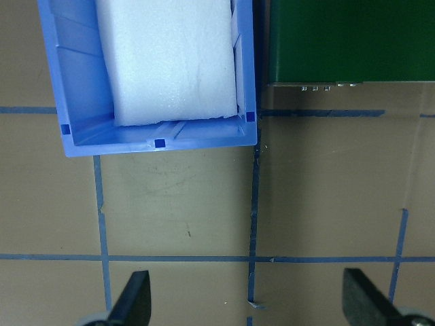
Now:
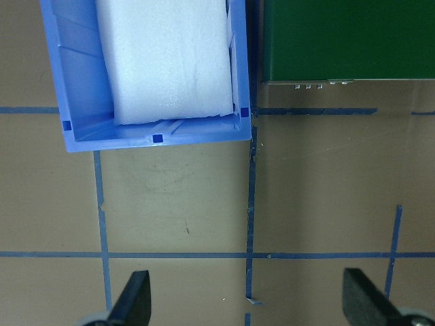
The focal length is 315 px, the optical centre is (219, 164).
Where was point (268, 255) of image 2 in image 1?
[271, 258]
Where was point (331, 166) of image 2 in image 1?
[336, 169]
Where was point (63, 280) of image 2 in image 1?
[62, 283]
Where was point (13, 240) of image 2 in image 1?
[11, 242]
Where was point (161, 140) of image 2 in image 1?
[163, 145]
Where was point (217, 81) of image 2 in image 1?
[221, 82]
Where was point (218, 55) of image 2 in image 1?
[222, 55]
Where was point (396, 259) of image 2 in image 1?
[401, 263]
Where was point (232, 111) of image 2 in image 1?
[236, 113]
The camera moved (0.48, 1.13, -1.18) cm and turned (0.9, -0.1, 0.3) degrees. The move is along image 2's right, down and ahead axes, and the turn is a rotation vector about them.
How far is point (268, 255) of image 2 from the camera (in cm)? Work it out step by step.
Match in image 1: (271, 258)
Lens distortion: small
Corrected for the turn = (271, 258) rotated by (-0.9, 0.1, -0.3) degrees = (272, 263)
Parallax in y = 263 − 255 = 8 px, too small to triangulate
Depth ≈ 52.6 cm
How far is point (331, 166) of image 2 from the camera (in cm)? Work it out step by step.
Match in image 1: (336, 169)
Lens distortion: small
Corrected for the turn = (336, 169) rotated by (-0.9, 0.1, -0.3) degrees = (337, 173)
Parallax in y = 173 − 166 = 7 px, too small to triangulate
Depth ≈ 49.2 cm
